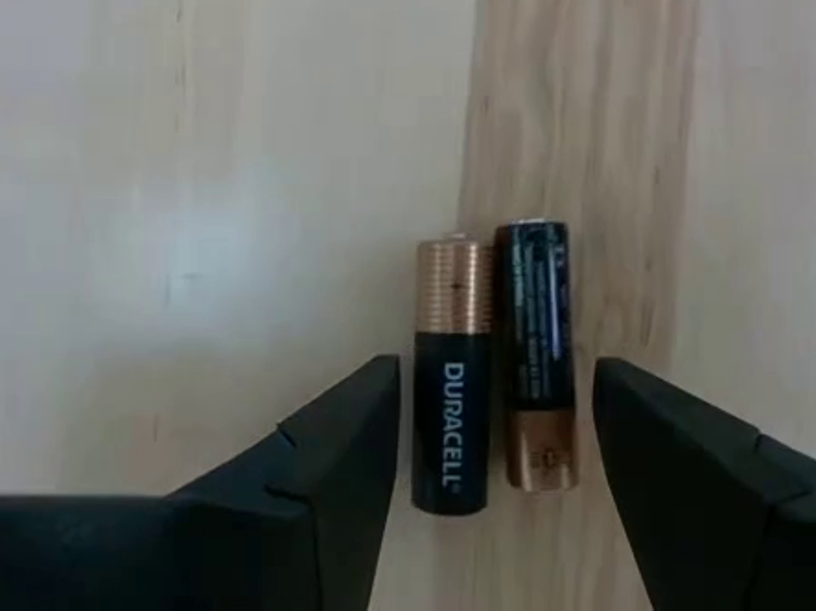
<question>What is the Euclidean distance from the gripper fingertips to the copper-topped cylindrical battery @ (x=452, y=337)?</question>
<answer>16 mm</answer>
